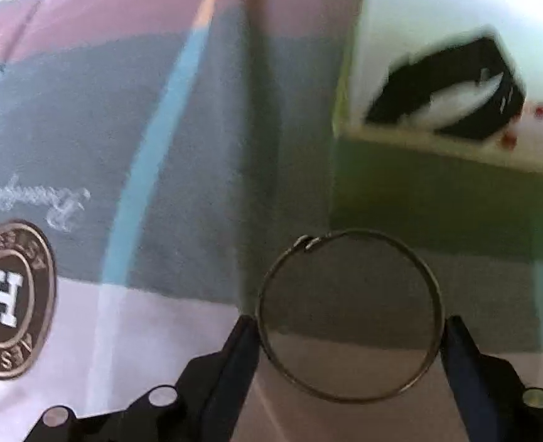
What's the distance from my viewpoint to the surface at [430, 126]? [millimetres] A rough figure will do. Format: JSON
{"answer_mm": 160}
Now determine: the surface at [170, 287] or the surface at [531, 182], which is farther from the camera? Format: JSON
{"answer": "surface at [170, 287]"}
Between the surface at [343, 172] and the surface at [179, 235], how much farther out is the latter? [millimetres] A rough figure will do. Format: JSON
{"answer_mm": 55}
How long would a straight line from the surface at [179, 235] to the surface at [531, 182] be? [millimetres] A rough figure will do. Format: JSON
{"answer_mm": 134}
